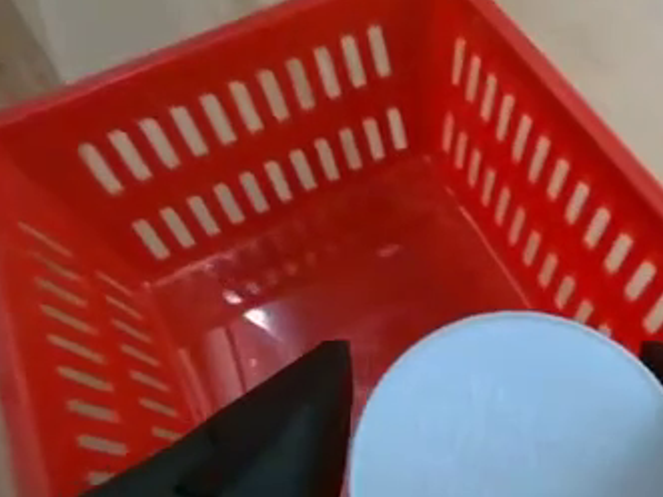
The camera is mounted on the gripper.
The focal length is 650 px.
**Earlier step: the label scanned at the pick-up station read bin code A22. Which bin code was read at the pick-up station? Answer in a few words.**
Bin code A22

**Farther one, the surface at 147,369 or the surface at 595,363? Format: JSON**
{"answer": "surface at 147,369"}

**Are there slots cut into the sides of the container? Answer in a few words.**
Yes, rows of slots

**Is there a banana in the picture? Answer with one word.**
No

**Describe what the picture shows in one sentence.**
A red plastic basket with slotted sides sits on a pale surface, with a round white object and dark gripper parts in the foreground.

